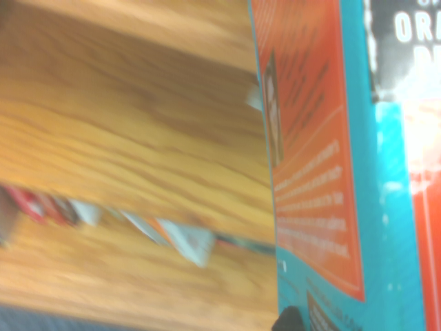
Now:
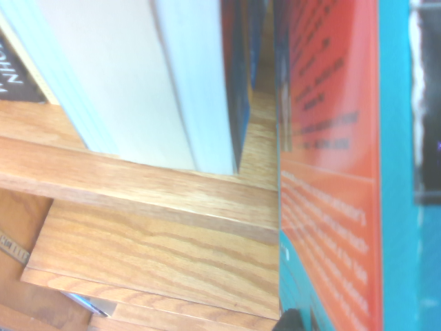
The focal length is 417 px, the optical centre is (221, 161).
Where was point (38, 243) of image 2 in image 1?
out of view
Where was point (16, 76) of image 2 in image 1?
out of view
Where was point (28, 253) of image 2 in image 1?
out of view
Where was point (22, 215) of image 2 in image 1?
out of view
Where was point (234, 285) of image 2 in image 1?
[127, 178]
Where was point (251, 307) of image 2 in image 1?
[139, 195]
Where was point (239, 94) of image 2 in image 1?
out of view
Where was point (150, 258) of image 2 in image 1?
[54, 153]
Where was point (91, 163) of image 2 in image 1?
out of view
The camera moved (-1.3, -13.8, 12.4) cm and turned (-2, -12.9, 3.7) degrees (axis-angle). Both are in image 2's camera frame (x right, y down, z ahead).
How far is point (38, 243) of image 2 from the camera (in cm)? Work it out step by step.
Same point in image 1: out of view, so can't triangulate
Estimated depth ~ 51.0 cm
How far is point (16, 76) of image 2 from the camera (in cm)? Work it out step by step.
Same point in image 1: out of view, so can't triangulate
Estimated depth ~ 19.3 cm
